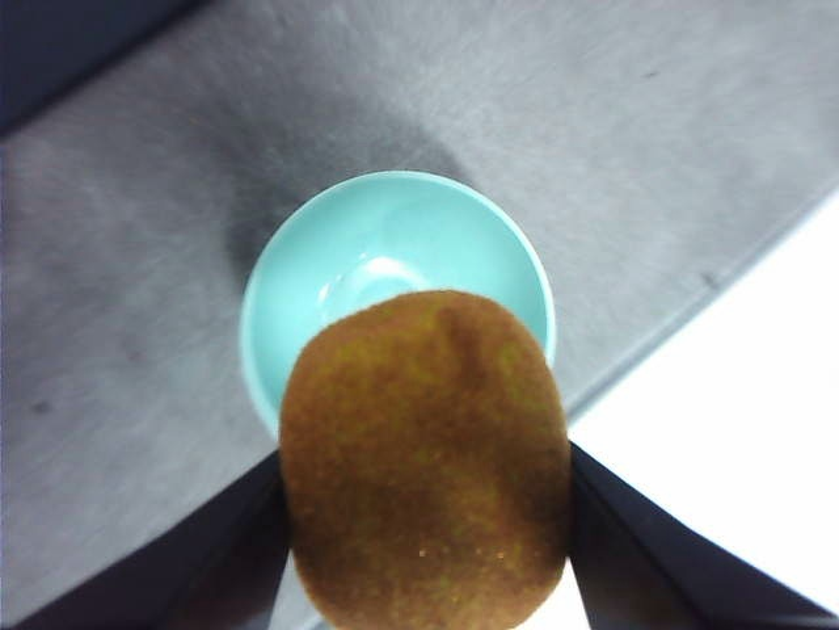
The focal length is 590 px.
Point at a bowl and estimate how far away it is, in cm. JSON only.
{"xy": [379, 255], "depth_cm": 27.3}
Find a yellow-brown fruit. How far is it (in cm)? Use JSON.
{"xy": [426, 460], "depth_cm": 9.6}
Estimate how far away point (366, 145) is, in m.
0.275
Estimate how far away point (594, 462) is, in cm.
11.1
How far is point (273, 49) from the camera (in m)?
0.268
